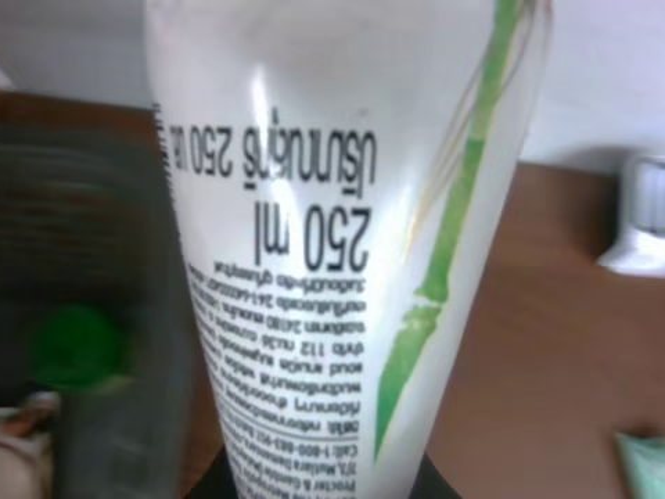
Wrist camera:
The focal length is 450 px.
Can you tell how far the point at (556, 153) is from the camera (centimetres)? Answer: 58.0cm
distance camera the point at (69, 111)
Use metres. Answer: 0.562m
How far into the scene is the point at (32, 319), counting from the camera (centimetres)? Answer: 42.8cm
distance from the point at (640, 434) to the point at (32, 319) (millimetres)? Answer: 645mm
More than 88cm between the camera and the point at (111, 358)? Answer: No
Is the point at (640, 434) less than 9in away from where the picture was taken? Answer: No
